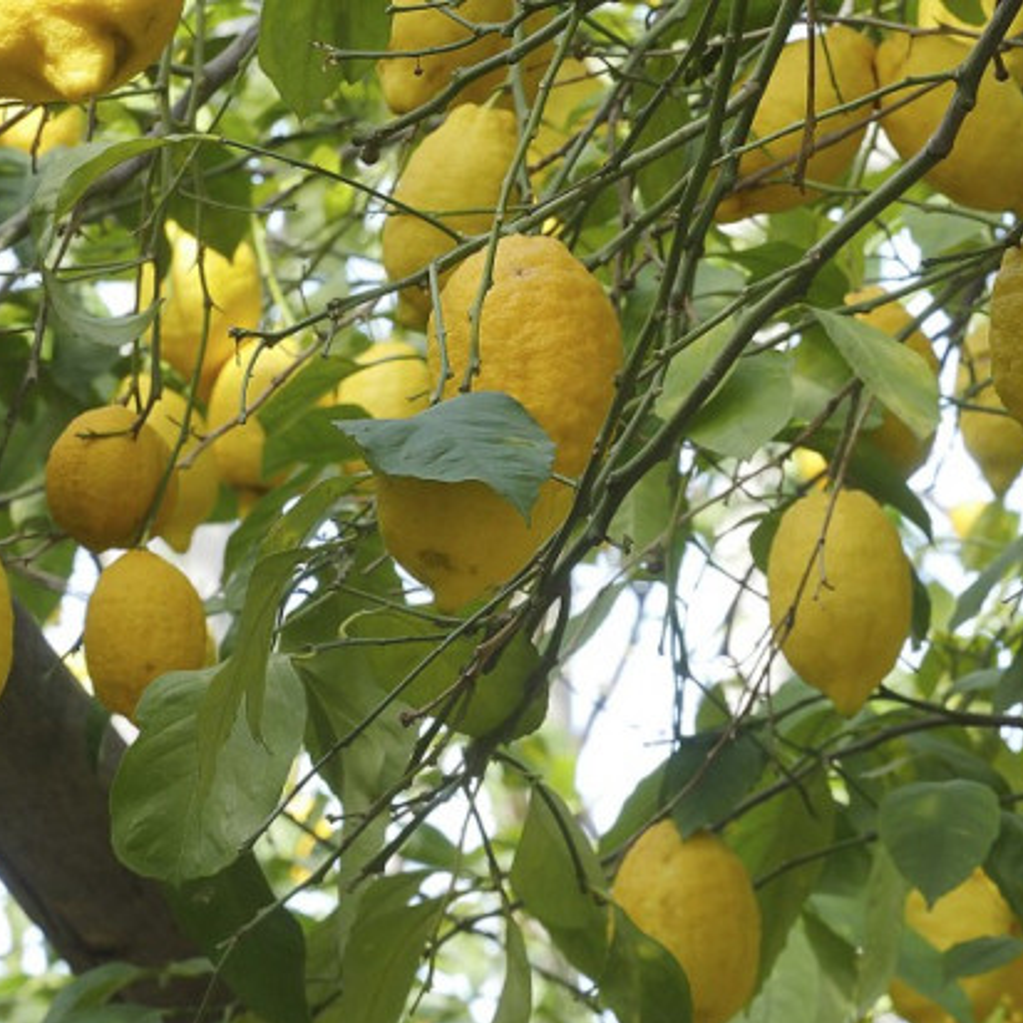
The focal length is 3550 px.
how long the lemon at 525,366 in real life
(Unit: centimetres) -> Around 12.7 centimetres
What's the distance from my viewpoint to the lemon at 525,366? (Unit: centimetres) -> Around 117.4 centimetres
